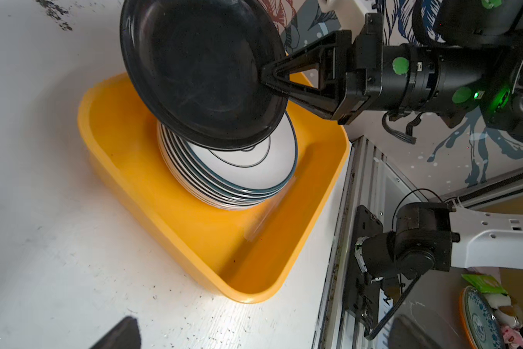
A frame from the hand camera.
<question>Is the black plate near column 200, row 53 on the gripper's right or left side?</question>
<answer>left</answer>
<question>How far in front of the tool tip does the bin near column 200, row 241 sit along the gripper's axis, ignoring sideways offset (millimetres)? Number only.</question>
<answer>181</answer>
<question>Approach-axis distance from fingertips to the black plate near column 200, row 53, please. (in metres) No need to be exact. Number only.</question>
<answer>0.19</answer>
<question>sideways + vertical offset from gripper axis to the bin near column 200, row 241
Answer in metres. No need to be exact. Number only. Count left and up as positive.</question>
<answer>[0.07, -0.11]</answer>
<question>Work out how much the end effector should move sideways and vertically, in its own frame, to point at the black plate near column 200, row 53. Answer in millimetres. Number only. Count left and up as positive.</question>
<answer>[53, 77]</answer>
